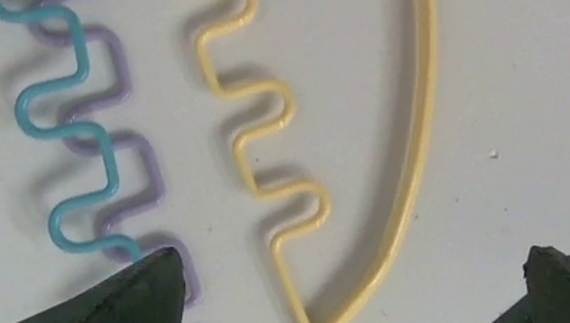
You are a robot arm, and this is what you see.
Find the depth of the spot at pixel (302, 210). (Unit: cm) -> 28.9
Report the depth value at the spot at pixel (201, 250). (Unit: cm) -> 28.3
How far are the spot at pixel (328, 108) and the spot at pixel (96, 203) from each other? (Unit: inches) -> 4.3
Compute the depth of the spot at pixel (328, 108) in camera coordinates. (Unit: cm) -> 29.1
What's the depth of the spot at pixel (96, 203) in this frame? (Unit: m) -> 0.277
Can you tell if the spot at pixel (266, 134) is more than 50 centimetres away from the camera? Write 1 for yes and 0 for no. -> 0
